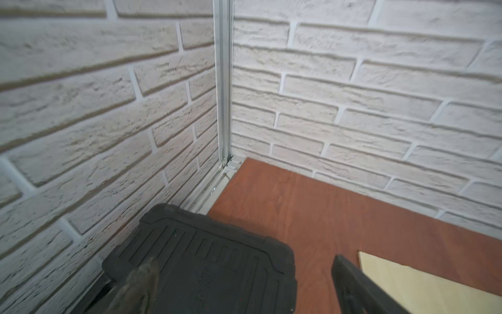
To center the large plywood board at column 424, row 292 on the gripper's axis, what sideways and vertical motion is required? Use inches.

It's 12.7 inches to the right and 9.9 inches down in the gripper's frame.

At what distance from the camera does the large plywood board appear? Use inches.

I'd estimate 12.5 inches.

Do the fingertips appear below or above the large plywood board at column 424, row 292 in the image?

In the image, the fingertips are above the large plywood board at column 424, row 292.

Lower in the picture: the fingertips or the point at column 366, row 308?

The point at column 366, row 308 is lower in the picture.

